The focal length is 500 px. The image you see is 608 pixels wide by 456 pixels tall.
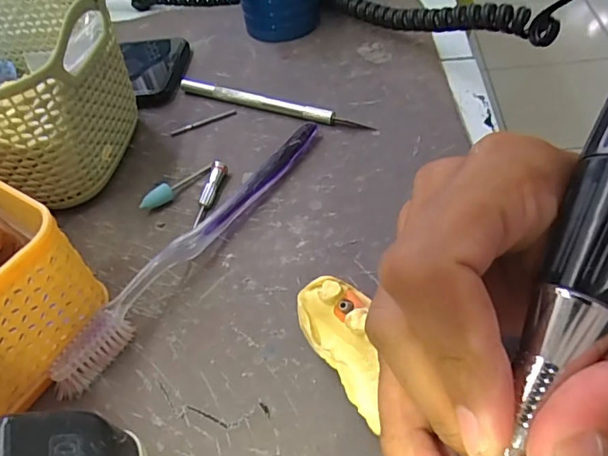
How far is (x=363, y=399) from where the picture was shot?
183mm

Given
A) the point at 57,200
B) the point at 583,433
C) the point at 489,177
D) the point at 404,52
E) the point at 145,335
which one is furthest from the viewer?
the point at 404,52

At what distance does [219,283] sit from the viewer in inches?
9.35

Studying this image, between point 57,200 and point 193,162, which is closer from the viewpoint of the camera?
point 57,200

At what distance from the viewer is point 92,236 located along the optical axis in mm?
266

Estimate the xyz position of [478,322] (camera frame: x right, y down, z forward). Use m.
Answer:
(0.037, 0.020, 0.107)

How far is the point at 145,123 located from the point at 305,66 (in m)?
0.117

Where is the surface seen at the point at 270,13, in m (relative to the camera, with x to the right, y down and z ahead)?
(-0.024, -0.154, 0.357)

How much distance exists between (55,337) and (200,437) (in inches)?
2.94

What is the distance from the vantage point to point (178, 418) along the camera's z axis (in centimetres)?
19.6

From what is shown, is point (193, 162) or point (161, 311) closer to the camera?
point (161, 311)

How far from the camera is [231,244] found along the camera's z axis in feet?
0.828

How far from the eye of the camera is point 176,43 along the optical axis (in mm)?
372

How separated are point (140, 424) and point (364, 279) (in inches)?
4.47

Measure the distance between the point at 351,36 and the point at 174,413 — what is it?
0.286 metres

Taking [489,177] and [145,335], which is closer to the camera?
[489,177]

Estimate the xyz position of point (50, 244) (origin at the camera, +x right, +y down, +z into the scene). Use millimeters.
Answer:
(-97, 6, 188)

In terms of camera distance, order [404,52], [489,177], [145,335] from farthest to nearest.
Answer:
[404,52], [145,335], [489,177]

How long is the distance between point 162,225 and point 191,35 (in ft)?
0.659

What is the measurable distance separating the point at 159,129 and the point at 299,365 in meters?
0.189

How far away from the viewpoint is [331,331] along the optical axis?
0.652ft

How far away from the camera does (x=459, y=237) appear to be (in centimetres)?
11.1

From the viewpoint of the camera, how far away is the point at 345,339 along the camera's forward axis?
0.195 metres
